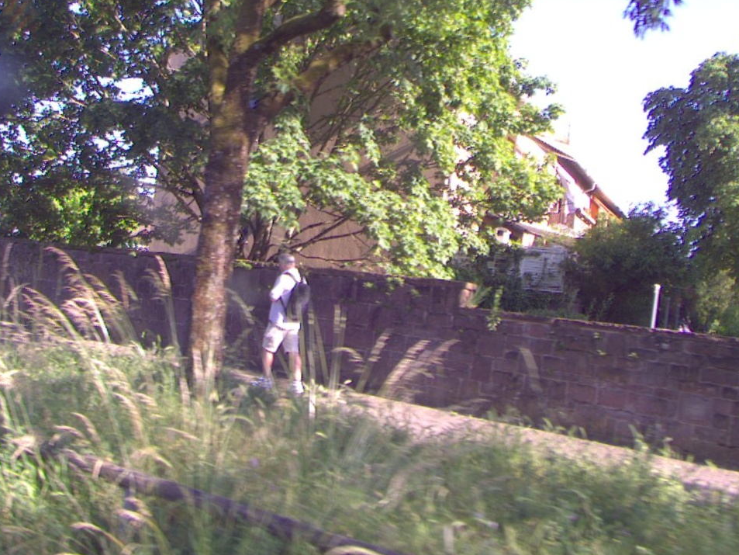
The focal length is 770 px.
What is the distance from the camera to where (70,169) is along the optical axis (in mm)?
17624

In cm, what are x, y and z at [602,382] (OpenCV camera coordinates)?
(262, 115, 879)

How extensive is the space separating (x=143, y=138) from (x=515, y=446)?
313 inches

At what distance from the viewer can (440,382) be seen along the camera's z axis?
9705mm

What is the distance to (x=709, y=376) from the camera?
27.2 ft

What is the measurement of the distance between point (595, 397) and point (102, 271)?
26.8ft

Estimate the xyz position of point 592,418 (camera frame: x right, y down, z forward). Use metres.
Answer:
(2.52, 1.55, 8.81)

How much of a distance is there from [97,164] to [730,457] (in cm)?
1529

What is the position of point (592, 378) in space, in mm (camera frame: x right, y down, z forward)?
(2525, 1114, 8842)

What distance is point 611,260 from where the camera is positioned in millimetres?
17078

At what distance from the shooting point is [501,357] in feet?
30.7

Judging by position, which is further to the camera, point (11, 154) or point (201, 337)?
point (11, 154)

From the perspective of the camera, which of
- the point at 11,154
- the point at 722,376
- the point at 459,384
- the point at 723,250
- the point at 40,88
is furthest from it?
the point at 723,250

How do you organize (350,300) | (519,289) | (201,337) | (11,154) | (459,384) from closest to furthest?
(201,337)
(459,384)
(350,300)
(11,154)
(519,289)

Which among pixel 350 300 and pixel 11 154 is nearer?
pixel 350 300

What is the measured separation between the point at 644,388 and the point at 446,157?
564cm

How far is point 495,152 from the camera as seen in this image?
45.9ft

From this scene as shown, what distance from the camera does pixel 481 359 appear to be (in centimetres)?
947

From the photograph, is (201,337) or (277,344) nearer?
(201,337)

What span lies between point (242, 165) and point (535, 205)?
10287 millimetres

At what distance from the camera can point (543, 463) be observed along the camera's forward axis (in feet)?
18.3

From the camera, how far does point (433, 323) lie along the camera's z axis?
9.81 metres

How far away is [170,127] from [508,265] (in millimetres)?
10105
